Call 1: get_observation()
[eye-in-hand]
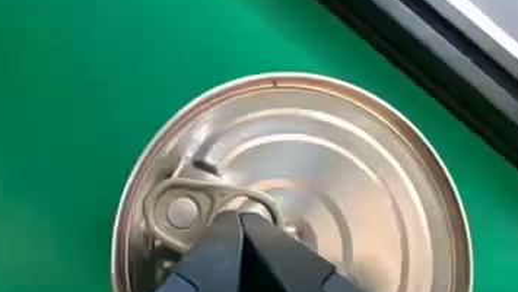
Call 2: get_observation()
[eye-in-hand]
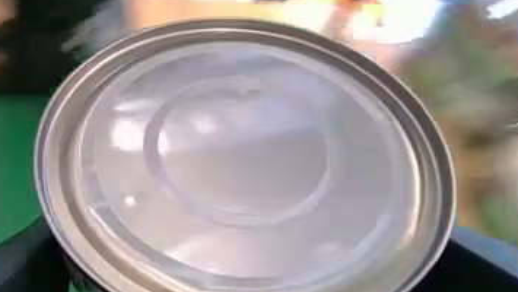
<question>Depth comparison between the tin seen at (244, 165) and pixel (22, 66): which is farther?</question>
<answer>pixel (22, 66)</answer>
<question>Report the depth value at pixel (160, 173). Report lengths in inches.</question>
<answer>3.5</answer>
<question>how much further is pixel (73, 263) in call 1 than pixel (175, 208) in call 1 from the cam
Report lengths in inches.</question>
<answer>0.9</answer>
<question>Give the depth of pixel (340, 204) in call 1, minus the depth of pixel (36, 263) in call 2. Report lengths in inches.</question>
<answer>2.0</answer>
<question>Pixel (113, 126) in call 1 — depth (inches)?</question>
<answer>5.7</answer>
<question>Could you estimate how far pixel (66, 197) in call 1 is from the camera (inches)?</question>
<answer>5.4</answer>
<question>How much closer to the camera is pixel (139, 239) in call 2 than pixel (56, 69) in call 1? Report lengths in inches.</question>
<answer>2.4</answer>
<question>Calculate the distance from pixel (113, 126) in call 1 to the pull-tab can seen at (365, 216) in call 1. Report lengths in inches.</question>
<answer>3.1</answer>
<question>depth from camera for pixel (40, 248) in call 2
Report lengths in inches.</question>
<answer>3.2</answer>
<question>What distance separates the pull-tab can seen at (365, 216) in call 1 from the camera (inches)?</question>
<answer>5.1</answer>
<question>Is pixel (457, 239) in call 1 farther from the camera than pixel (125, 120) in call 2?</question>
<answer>yep</answer>
